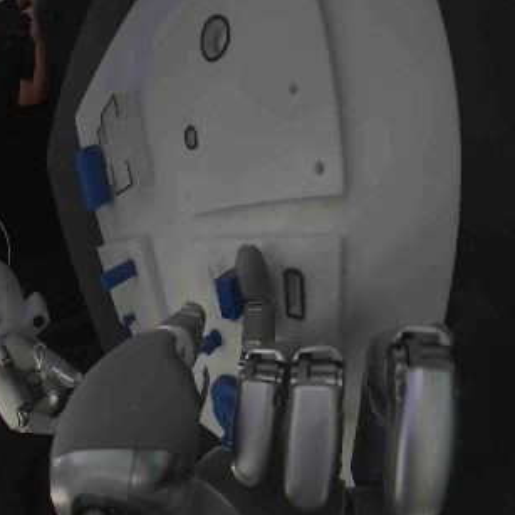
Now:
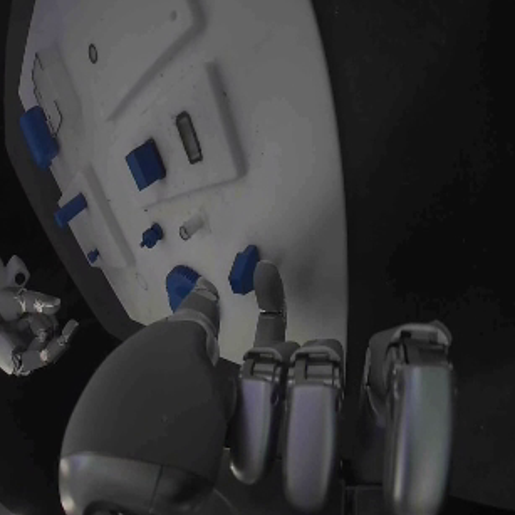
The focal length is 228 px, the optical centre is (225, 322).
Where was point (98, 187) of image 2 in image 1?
[153, 262]
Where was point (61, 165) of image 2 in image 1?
[111, 216]
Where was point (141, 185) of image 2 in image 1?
[228, 315]
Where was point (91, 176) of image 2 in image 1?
[147, 249]
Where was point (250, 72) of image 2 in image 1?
[375, 267]
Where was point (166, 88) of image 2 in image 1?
[276, 225]
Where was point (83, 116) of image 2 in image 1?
[154, 187]
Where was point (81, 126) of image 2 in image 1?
[148, 196]
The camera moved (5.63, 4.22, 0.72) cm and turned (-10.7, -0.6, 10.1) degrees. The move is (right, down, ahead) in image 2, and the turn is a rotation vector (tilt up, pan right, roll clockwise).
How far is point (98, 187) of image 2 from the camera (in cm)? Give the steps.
Match in image 1: (153, 262)
Lens distortion: too large to triangulate
Depth by eye: about 20.7 cm
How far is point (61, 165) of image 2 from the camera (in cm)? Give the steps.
Match in image 1: (111, 216)
Lens distortion: too large to triangulate
Depth by eye: about 23.3 cm
